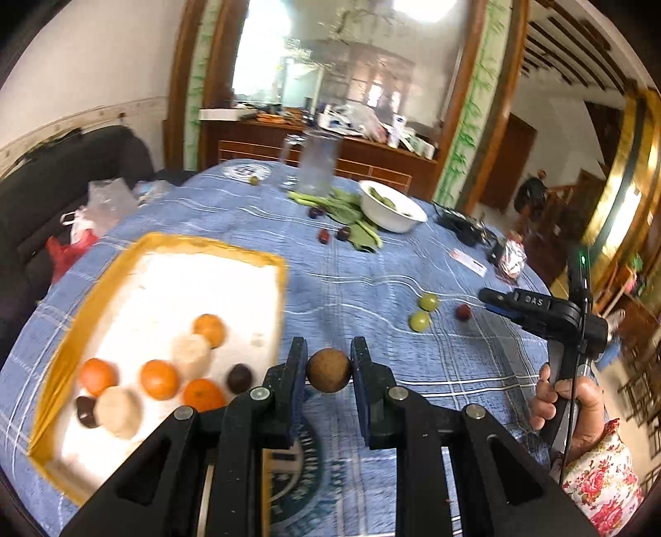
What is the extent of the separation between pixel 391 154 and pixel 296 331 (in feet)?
3.457

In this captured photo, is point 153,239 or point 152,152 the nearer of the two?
point 153,239

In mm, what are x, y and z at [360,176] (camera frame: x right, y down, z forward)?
(147, -479, 1117)

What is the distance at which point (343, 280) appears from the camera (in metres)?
0.326

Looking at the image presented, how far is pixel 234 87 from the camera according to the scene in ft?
3.555

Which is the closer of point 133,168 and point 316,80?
point 133,168

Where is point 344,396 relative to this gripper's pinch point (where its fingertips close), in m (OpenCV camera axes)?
(0.014, 0.070, 0.078)

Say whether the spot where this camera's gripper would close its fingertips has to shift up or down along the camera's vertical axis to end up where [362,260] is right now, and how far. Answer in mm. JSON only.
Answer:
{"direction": "up", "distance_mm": 61}

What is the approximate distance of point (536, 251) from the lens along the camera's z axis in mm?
2430

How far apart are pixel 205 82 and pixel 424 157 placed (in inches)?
46.17

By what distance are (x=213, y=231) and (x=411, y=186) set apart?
1.045m

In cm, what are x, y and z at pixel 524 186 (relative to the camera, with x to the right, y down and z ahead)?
(256.7, -120.3, 244.9)

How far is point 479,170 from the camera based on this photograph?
3.533 feet

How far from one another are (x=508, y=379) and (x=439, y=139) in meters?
1.176

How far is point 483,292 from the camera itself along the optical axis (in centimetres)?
27.1

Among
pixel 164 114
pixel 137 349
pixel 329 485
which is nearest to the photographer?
pixel 329 485

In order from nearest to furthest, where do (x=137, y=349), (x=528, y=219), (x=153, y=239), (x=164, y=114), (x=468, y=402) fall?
(x=137, y=349) < (x=468, y=402) < (x=153, y=239) < (x=164, y=114) < (x=528, y=219)

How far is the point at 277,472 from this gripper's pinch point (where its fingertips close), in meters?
0.116

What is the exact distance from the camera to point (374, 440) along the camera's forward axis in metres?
0.063

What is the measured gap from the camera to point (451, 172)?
1199mm

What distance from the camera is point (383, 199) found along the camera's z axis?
0.490 m

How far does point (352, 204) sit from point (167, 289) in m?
0.391

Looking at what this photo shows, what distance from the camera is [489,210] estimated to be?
3976mm

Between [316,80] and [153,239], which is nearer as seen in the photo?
[153,239]

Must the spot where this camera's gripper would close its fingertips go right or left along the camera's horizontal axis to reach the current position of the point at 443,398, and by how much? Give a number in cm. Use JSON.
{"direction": "right", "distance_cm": 11.8}

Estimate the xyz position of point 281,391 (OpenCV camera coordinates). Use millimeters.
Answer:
(-16, 40, 81)

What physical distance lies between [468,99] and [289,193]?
3.833 feet
